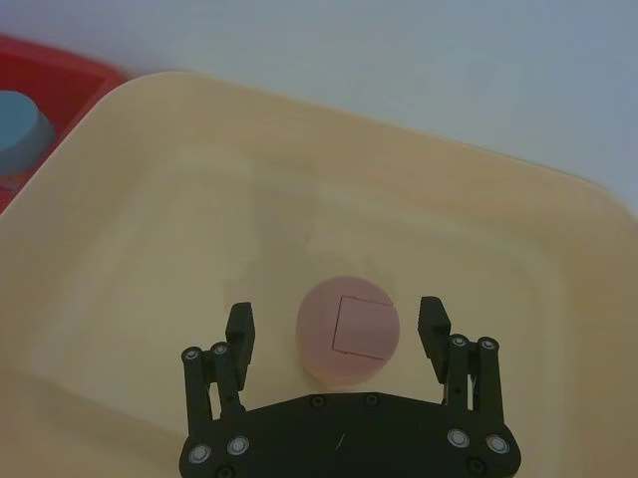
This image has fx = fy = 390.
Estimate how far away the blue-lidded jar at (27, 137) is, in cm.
24.0
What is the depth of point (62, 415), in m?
0.232
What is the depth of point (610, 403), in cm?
22.2
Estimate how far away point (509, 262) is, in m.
0.302
